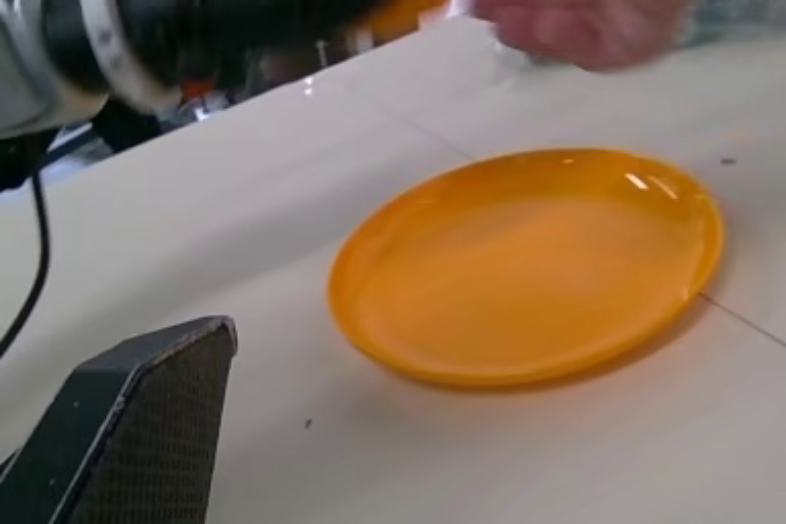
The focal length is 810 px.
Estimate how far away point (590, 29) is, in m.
0.28
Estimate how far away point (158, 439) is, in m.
0.08
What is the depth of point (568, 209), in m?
0.45
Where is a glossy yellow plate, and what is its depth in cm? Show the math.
Position in the image: (525, 269)
Endpoints: (334, 311), (721, 225)
Apparent size = √((721 − 334)² + (311 − 225)²) = 396 px
Physical size ≈ 18.9 cm
Distance = focal length × physical size / apparent size = 810 × 18.9 / 396 = 38.7 cm
